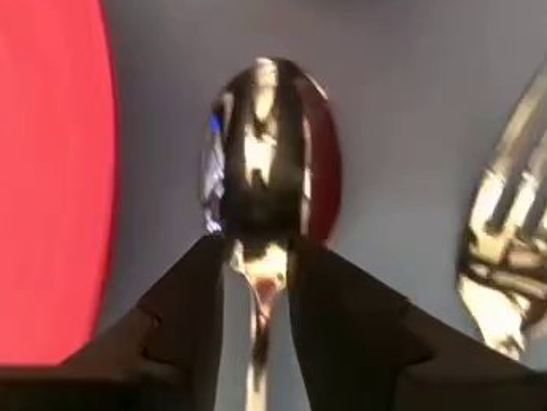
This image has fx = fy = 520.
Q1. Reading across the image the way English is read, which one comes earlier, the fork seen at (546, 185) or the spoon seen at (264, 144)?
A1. The spoon

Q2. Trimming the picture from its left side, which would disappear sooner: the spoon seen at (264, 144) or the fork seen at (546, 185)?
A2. The spoon

